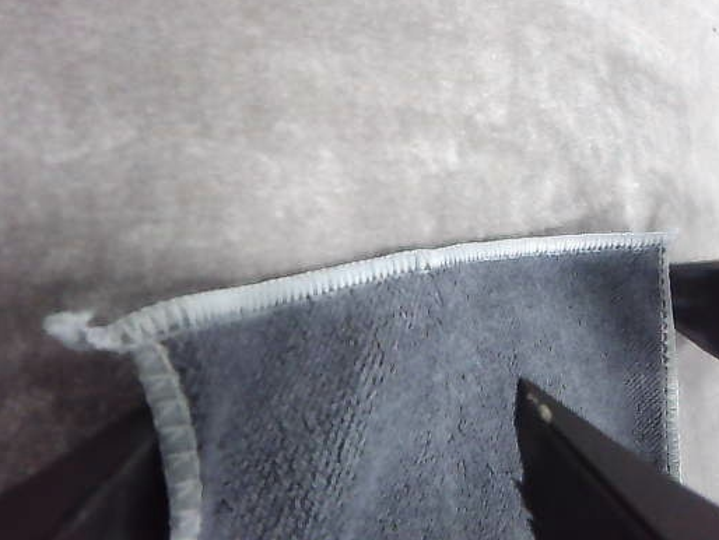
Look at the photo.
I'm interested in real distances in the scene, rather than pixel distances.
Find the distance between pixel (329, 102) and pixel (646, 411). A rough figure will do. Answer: 0.19 meters
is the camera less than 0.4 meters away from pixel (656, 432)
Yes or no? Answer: Yes
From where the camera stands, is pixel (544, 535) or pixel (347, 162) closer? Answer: Pixel (544, 535)
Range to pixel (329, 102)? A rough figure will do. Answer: 0.17 meters
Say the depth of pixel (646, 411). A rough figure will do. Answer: 0.27 meters
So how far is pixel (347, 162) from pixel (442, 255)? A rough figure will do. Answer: 0.04 meters
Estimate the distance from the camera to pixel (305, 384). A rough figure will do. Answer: 0.15 meters
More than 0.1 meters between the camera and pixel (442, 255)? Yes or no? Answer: Yes
